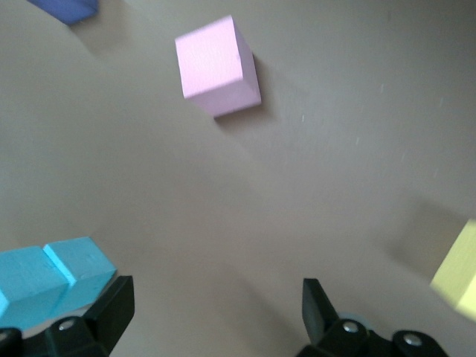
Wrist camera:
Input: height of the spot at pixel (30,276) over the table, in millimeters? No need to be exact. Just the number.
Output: 90
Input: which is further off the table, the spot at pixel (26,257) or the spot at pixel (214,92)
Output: spot at pixel (26,257)
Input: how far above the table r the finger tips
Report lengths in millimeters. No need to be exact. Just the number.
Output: 139
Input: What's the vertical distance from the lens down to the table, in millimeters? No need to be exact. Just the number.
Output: 293
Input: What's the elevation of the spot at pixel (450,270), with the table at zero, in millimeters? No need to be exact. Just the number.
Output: 50
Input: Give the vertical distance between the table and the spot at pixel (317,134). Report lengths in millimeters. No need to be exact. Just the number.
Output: 0
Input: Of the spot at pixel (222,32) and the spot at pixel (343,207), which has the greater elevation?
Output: spot at pixel (222,32)
